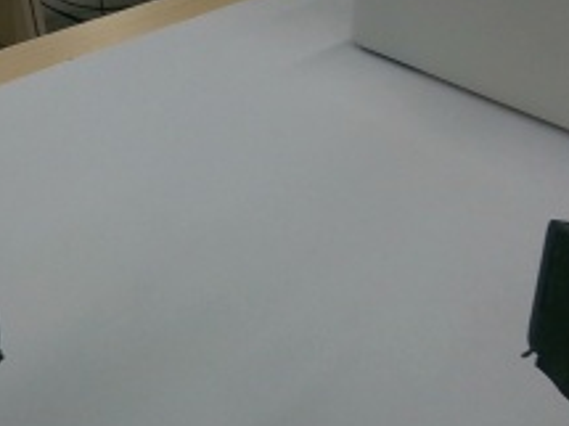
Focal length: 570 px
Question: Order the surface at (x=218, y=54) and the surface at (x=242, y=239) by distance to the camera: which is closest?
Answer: The surface at (x=242, y=239).

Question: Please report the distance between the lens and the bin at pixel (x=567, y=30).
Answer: Approximately 33.3 cm.

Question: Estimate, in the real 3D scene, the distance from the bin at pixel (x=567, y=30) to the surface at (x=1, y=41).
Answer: Approximately 187.0 cm.

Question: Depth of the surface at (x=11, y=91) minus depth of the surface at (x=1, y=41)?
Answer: Approximately -141.3 cm.

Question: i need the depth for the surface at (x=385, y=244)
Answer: Approximately 28.3 cm.

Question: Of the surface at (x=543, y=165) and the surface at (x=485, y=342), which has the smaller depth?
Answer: The surface at (x=485, y=342).

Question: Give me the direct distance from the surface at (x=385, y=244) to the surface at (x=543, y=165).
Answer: Approximately 12.4 cm.

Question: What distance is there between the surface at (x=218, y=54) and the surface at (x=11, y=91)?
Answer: Approximately 15.1 cm.

